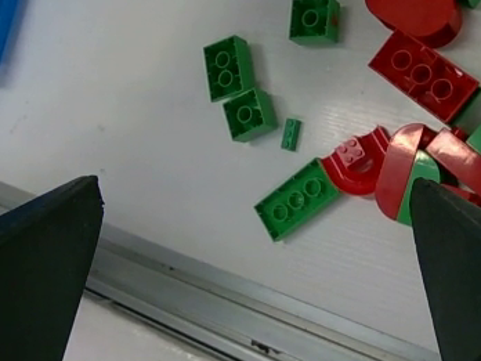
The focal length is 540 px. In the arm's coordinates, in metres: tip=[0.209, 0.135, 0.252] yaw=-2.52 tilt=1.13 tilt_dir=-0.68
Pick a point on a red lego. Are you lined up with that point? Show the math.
Red lego: pixel (415, 68)
Where the gripper would land if lowered vertically: (451, 210)
Error right in the image ≈ -0.006 m
Error up in the image ≈ 0.086 m
Image right, in the arm's axes = (cos(yaw), sin(yaw)) = (cos(-2.52), sin(-2.52)) = (-0.813, -0.582)
Image up, in the arm's axes = (-sin(yaw), cos(yaw)) = (0.582, -0.813)
Move = error right × image right + error up × image up = -0.006 × (-0.813, -0.582) + 0.086 × (0.582, -0.813) = (0.055, -0.066) m
New position = tip + move = (0.209, 0.135) + (0.055, -0.066) = (0.264, 0.069) m
Distance to move = √(0.055² + (-0.066)²) = 0.086 m
Lined up (within 0.02 m)? 0.086 ≥ 0.02, so no
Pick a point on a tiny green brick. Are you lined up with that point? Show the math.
Tiny green brick: pixel (313, 14)
Where the gripper would land if lowered vertically: (451, 210)
Error right in the image ≈ -0.087 m
Error up in the image ≈ 0.143 m
Image right, in the arm's axes = (cos(yaw), sin(yaw)) = (cos(-2.52), sin(-2.52)) = (-0.813, -0.582)
Image up, in the arm's axes = (-sin(yaw), cos(yaw)) = (0.582, -0.813)
Move = error right × image right + error up × image up = -0.087 × (-0.813, -0.582) + 0.143 × (0.582, -0.813) = (0.154, -0.066) m
New position = tip + move = (0.209, 0.135) + (0.154, -0.066) = (0.363, 0.069) m
Distance to move = √(0.154² + (-0.066)²) = 0.168 m
Lined up (within 0.02 m)? 0.168 ≥ 0.02, so no
